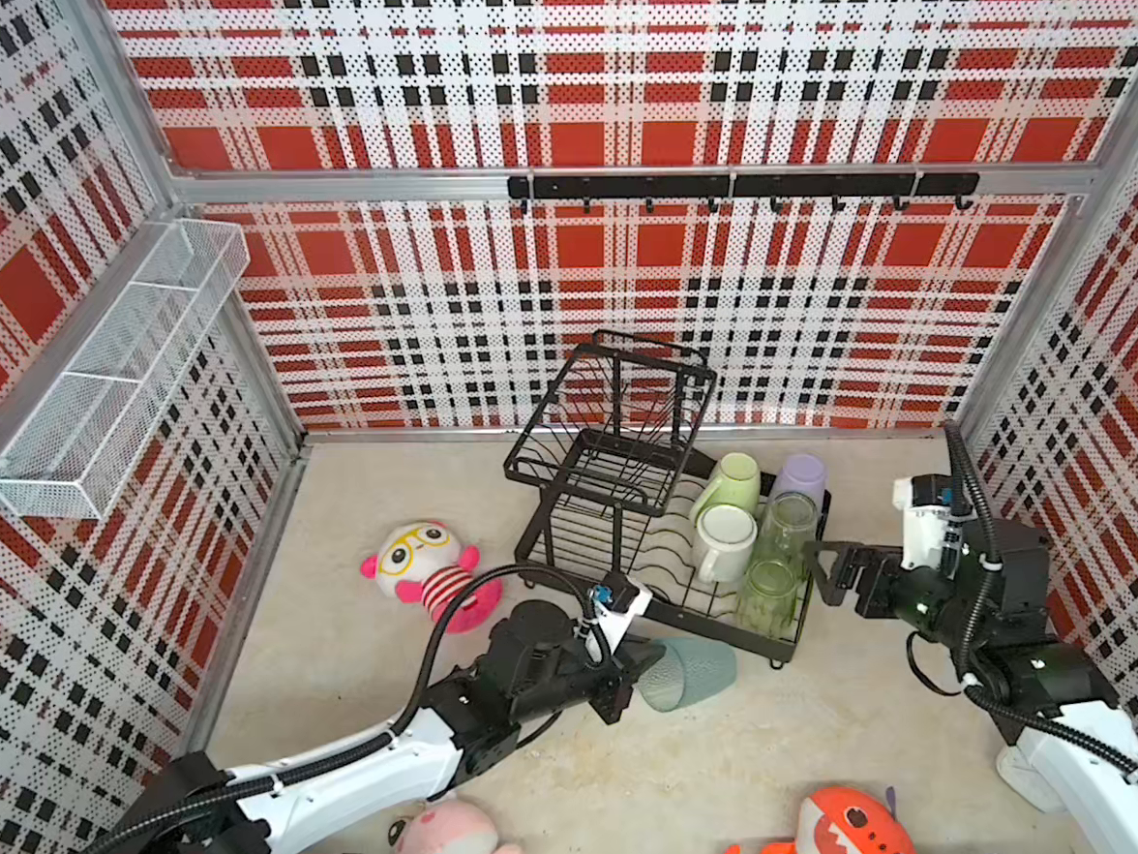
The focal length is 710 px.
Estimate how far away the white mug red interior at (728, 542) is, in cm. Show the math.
Real span ≈ 10.6 cm
Endpoints: (728, 504), (728, 580)
Span in the image = 580 - 504 = 76 px
Depth = focal length · real span / span in the image = 710 · 10.6 / 76 = 99.0 cm
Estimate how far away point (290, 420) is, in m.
1.24
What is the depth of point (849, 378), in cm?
121.8
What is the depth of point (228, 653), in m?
1.01
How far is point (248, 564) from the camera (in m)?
1.12
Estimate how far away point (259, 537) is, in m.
1.16
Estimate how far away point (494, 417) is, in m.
1.28
